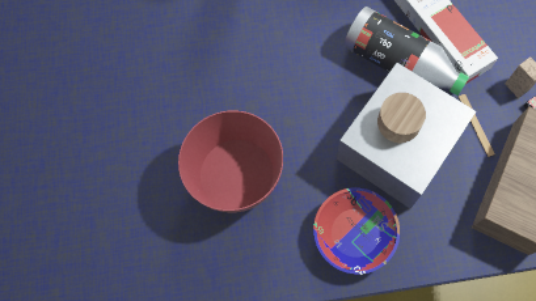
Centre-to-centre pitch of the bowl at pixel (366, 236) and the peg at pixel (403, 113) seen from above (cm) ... 14 centimetres
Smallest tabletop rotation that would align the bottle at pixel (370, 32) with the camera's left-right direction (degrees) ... 34 deg
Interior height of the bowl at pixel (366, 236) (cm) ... 2 centimetres
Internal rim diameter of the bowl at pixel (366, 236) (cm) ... 10 centimetres
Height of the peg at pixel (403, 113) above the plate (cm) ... 3 centimetres
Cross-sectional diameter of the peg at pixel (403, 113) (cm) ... 5 centimetres
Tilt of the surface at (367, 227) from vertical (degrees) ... 90 deg
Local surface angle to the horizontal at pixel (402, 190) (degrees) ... 89 deg
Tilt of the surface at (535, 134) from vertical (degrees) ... 90 deg
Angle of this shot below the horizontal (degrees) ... 72 deg
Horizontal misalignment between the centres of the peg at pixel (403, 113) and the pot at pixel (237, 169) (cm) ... 21 centimetres
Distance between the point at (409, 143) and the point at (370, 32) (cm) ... 17 centimetres
